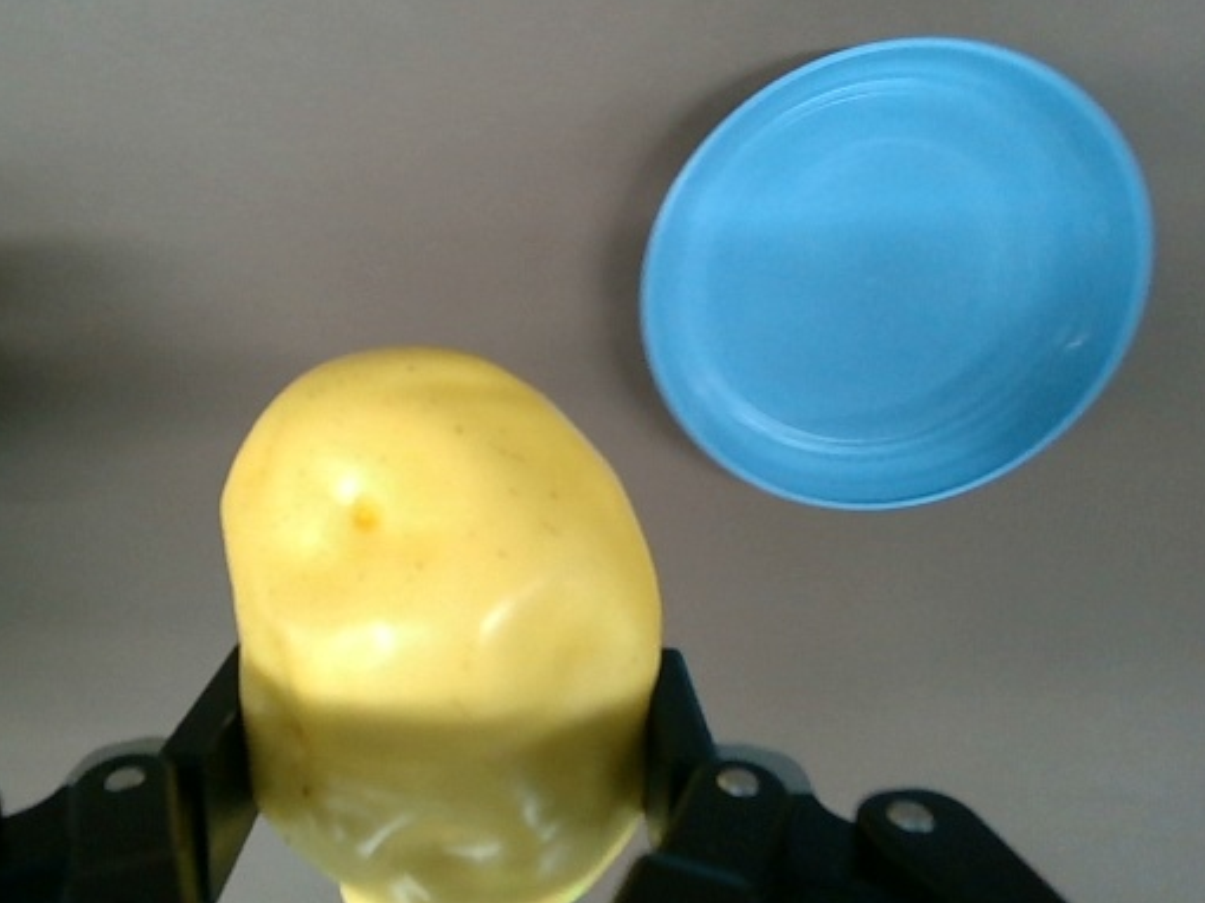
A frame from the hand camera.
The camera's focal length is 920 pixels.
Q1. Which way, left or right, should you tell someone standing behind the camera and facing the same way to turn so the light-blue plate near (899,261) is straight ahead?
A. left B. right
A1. B.

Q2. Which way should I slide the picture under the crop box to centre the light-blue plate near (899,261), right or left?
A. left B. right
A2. A.

